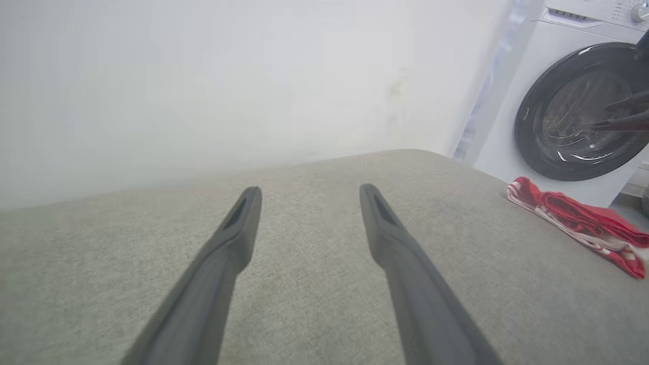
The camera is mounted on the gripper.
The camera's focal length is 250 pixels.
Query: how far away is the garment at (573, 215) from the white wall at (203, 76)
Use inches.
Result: 24.4 inches
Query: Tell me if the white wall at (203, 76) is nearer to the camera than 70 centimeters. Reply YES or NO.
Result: YES
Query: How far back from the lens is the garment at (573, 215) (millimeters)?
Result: 341 millimeters
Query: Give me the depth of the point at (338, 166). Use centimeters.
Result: 42.6 centimeters
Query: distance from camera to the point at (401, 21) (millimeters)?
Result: 631 millimeters
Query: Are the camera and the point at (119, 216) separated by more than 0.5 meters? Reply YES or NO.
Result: NO
